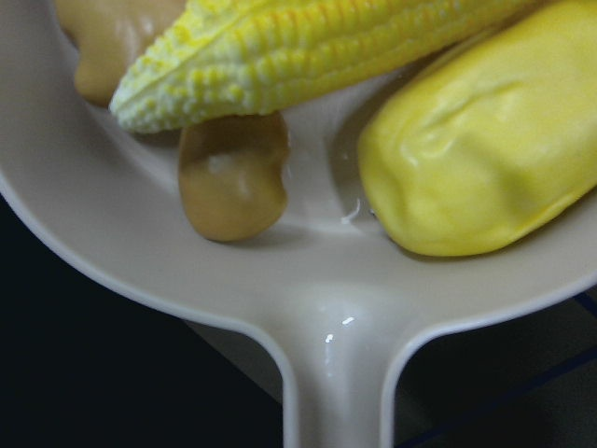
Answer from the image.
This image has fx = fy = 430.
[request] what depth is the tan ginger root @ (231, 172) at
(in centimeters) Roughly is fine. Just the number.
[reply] 13
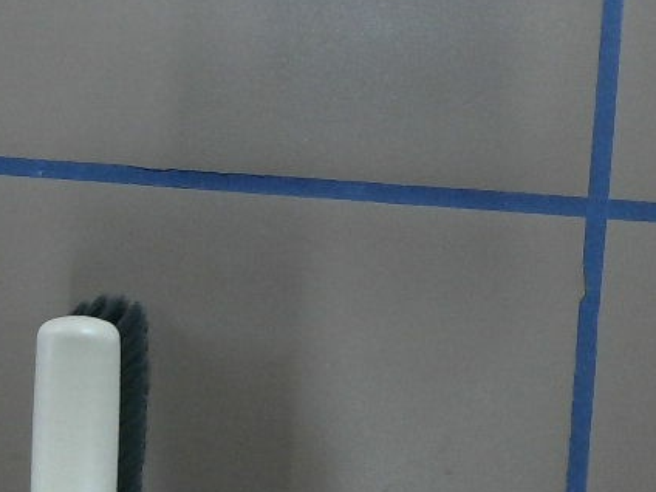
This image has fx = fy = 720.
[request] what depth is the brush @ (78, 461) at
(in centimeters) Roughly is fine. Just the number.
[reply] 32
